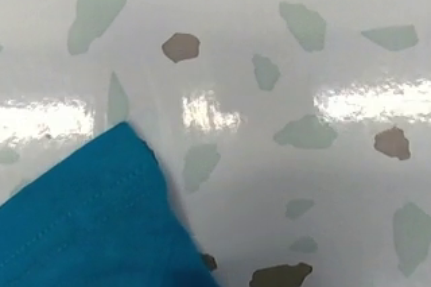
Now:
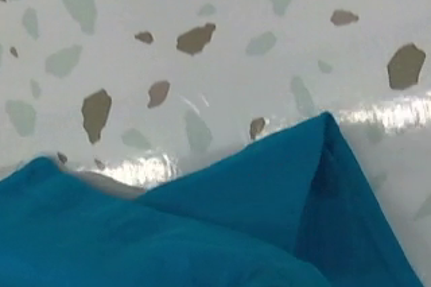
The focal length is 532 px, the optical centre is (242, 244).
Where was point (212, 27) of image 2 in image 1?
[307, 269]
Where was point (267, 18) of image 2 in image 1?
[387, 274]
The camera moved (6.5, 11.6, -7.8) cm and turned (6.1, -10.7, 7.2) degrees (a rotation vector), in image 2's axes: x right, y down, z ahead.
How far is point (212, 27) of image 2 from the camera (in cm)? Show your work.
In image 1: (307, 269)
Lens distortion: small
Corrected for the turn = (307, 269) rotated by (-6.1, 10.7, -7.2) degrees = (419, 313)
Shift in y = 313 - 27 = 286 px
Pixels from centre = 313 - 244 = 69 px
Depth = (focal length * move down - pixels from centre * move ahead) / shift = (532 * 11.6 - 69 * (-7.8)) / 286 = (6171.2 - (-538.2)) / 286 = 6709.4 / 286 = 23.5 cm
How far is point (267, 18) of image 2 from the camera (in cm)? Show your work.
In image 1: (387, 274)
Lens distortion: small
Corrected for the turn = (387, 274) rotated by (-6.1, 10.7, -7.2) degrees = (510, 309)
Shift in y = 309 - 18 = 291 px
Pixels from centre = 309 - 244 = 65 px
Depth = (focal length * move down - pixels from centre * move ahead) / shift = (532 * 11.6 - 65 * (-7.8)) / 291 = (6171.2 - (-507)) / 291 = 6678.2 / 291 = 22.9 cm
